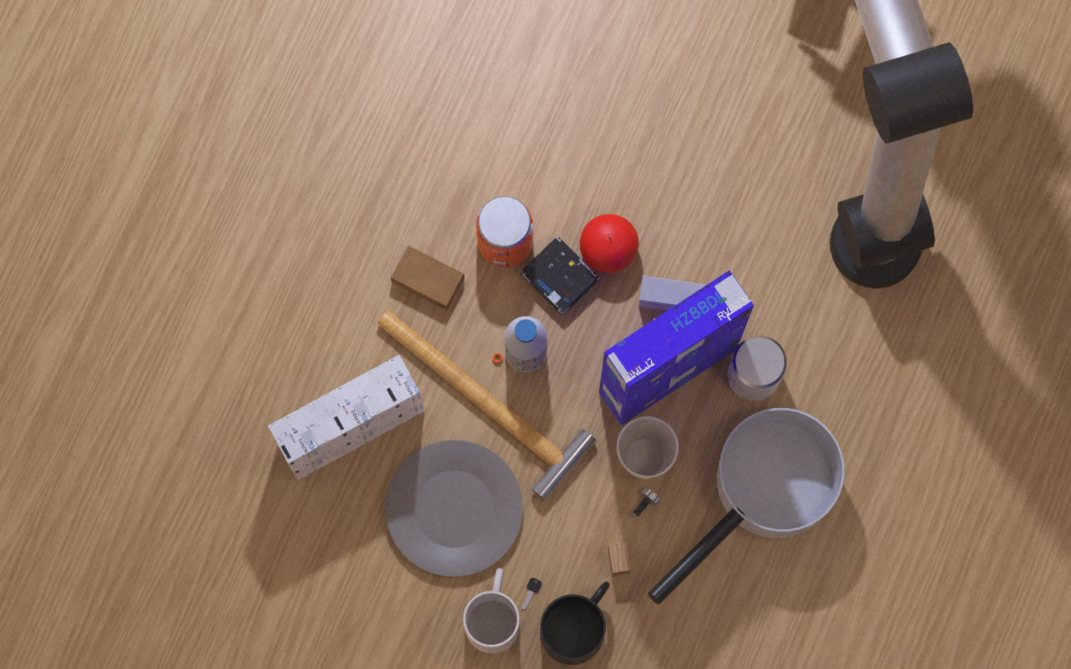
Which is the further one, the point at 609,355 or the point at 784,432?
the point at 784,432

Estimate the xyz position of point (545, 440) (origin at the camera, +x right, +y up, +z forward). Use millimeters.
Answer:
(14, -147, 3884)

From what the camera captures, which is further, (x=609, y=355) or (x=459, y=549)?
(x=459, y=549)

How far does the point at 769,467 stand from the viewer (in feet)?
12.77

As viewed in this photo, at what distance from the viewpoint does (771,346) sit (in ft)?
12.53

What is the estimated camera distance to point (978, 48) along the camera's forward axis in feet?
13.17

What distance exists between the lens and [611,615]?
385.8 cm

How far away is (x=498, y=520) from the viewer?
387.5 centimetres

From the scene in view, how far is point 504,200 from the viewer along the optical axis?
384.4 cm

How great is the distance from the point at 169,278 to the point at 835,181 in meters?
0.95

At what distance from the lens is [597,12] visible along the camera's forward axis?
402.3cm

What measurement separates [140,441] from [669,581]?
2.520ft

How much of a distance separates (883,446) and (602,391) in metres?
0.40

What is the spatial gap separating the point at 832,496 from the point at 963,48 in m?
0.68

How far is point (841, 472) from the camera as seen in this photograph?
380.9 centimetres

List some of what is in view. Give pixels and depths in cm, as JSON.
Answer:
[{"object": "bolt", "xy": [646, 501], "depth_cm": 387.0}, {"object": "bottle", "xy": [525, 344], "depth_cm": 378.7}]

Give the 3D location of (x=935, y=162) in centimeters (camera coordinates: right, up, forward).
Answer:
(56.8, 24.4, 398.1)
